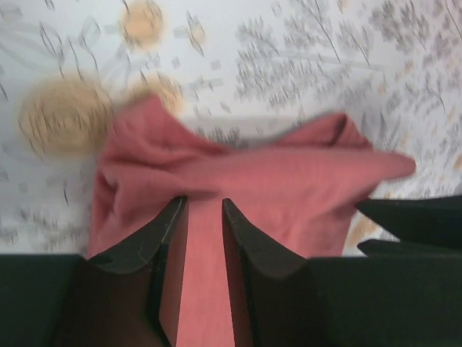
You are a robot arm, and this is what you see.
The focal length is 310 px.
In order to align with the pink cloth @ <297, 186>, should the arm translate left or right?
Right.
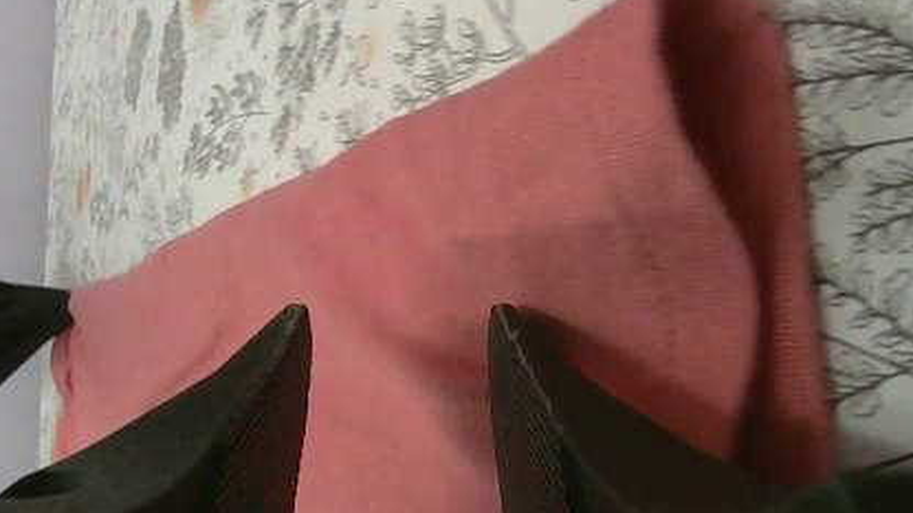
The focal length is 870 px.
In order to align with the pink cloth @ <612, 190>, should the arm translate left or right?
Right.
